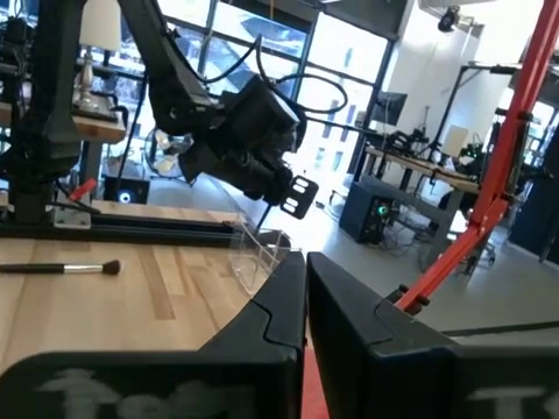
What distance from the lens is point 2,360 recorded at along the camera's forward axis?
33.5cm

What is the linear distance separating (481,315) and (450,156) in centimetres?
129.5

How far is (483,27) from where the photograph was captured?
490.8 cm

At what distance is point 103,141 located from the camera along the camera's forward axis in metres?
1.46

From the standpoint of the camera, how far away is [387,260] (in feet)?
10.58

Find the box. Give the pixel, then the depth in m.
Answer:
(254, 251), 0.616 m

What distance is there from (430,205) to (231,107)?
309.7cm

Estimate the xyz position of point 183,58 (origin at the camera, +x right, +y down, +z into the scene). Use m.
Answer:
(-0.119, -0.187, 0.467)

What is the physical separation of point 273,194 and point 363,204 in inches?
119.04

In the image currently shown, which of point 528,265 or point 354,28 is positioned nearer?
point 528,265

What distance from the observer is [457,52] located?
5.04m

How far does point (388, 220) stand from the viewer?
3.52 metres

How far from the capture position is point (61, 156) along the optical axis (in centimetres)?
52.4

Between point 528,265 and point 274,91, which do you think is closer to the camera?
point 274,91

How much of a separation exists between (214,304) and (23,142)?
33.5 centimetres

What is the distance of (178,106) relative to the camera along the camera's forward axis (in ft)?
1.46

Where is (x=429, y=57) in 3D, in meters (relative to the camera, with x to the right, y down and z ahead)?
(2.053, -2.085, 5.171)

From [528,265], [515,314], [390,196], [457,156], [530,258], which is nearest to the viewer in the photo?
[515,314]
